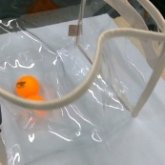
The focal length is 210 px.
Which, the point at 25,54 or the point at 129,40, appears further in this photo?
the point at 129,40

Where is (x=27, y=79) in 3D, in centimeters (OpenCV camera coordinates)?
(-9.3, -0.5, 34.9)

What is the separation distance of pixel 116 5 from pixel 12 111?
0.778 ft

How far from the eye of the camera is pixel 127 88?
0.410 metres

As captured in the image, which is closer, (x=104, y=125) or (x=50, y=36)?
(x=104, y=125)

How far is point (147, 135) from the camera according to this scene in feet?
1.171

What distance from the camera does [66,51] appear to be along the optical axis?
17.49 inches

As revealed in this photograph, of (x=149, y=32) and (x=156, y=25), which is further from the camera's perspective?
(x=156, y=25)

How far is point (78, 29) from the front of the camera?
0.421 metres

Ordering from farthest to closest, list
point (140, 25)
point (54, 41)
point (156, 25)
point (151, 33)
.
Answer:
point (54, 41) > point (140, 25) > point (156, 25) > point (151, 33)

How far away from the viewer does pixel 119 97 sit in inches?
15.48

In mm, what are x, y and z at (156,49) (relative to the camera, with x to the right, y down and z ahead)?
(81, -37, 228)

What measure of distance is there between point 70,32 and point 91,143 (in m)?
0.226

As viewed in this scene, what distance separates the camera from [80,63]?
43.2cm

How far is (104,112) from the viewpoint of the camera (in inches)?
14.64

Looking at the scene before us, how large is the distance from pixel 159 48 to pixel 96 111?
0.185m

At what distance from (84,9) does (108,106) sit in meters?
0.185

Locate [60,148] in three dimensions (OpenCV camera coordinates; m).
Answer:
(-0.034, 0.101, 0.324)

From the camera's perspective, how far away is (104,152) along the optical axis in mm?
330

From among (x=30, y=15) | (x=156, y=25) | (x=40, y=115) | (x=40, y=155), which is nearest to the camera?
(x=156, y=25)

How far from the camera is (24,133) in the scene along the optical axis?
0.329 metres

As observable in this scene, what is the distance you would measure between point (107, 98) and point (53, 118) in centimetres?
10.6

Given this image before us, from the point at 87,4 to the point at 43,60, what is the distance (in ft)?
0.453
